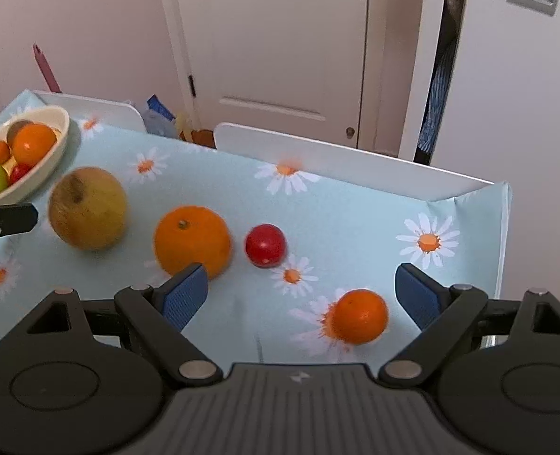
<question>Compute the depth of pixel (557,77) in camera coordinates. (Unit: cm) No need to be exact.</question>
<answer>Close to 21 centimetres.</answer>
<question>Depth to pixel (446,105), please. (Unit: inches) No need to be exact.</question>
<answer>It's roughly 11 inches from the lens.</answer>
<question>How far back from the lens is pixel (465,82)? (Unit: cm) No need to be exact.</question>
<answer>That's 26 centimetres.</answer>
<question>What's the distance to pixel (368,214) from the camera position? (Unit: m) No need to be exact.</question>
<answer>Estimated at 0.29 metres.</answer>
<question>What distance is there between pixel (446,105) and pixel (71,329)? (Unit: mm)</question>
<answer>Roughly 332 millimetres.</answer>
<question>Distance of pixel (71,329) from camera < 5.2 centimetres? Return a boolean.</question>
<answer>false</answer>
